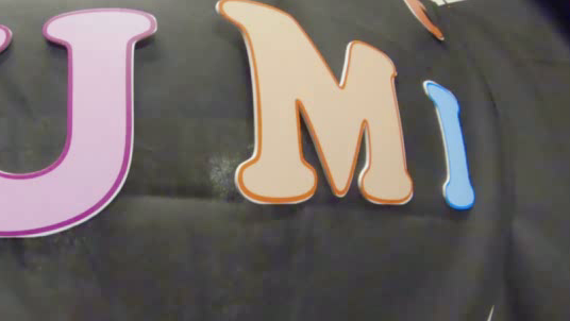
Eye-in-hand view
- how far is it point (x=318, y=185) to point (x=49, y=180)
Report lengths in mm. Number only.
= 250
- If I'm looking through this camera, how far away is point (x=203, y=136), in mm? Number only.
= 308
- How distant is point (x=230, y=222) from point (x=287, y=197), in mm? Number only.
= 64
